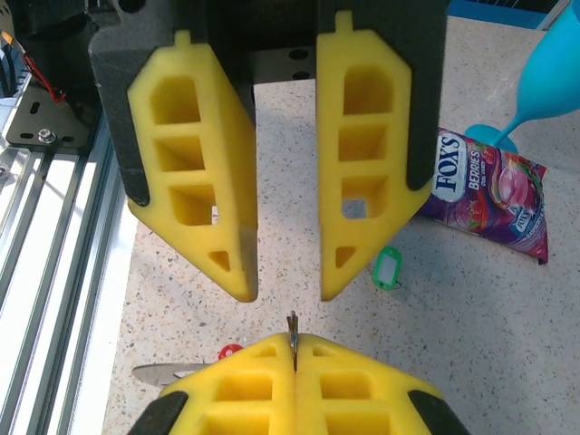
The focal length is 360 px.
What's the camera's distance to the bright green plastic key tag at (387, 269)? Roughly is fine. 335 millimetres
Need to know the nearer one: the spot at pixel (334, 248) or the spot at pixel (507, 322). the spot at pixel (334, 248)
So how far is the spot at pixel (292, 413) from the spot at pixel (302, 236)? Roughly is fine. 284 millimetres
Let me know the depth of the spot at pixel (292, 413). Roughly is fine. 57 millimetres
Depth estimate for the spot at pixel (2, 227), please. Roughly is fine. 291 millimetres
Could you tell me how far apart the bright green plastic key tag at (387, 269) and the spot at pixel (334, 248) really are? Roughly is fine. 266 millimetres
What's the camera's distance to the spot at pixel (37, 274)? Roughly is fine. 281 millimetres
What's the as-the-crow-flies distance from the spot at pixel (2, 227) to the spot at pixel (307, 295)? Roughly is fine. 262 millimetres
